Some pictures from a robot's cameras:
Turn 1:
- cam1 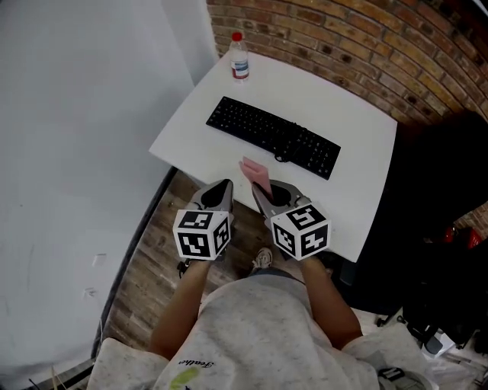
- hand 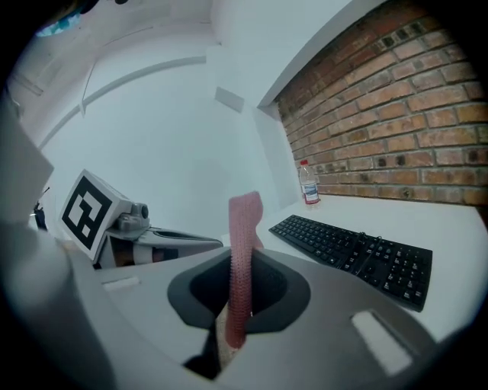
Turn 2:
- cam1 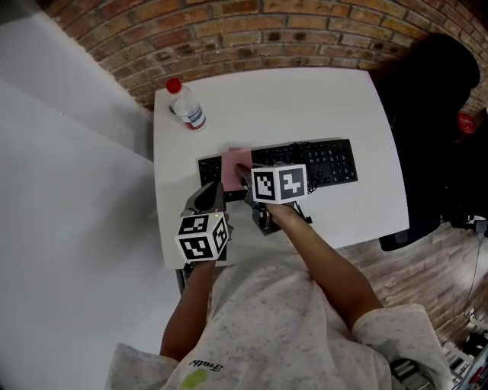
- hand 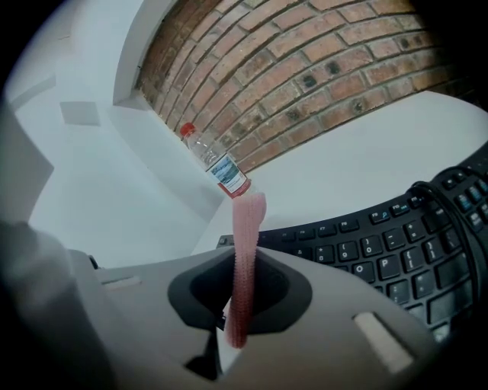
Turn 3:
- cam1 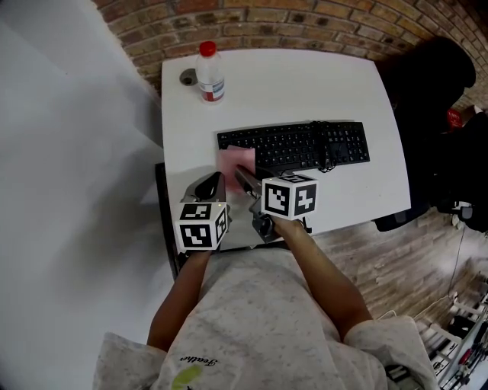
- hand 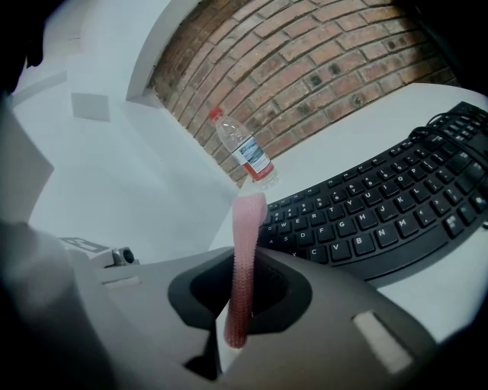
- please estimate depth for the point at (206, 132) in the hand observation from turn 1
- about 70.4 centimetres
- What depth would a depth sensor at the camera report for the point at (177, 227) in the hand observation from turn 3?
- about 36.6 centimetres
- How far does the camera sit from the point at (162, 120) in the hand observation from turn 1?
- about 61.4 centimetres
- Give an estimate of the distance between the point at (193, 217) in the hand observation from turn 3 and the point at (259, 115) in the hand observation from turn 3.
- about 44.7 centimetres
